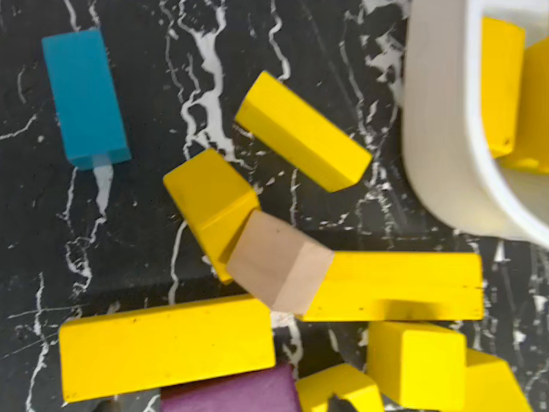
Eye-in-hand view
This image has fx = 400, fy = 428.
Need to know how long the long bright-yellow painted wooden bar is before moving on. [cm] Number only. 8.9
camera to the long bright-yellow painted wooden bar distance pls
[cm] Number only. 16.8
